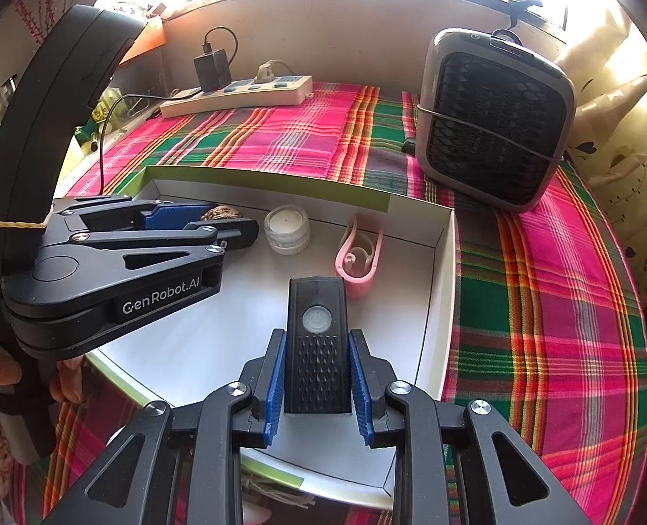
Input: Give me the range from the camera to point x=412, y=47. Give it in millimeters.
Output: 320mm
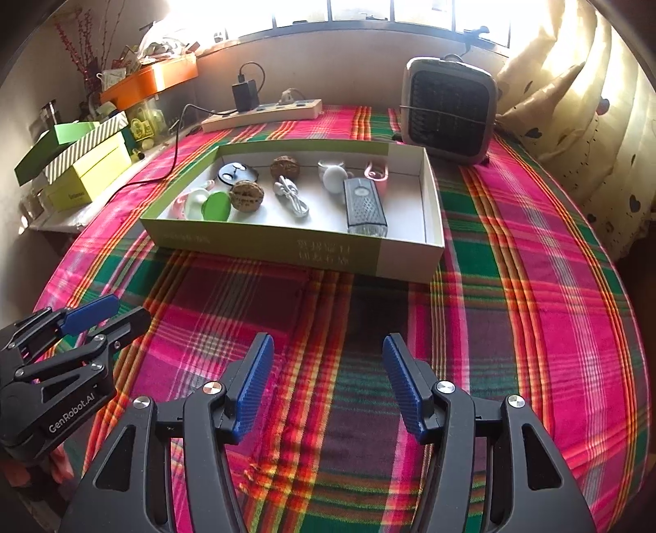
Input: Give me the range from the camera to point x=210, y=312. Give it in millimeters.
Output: 155mm
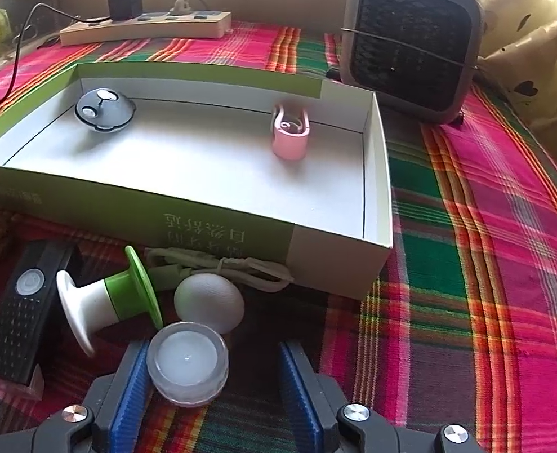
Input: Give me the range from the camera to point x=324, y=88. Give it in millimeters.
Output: 225mm
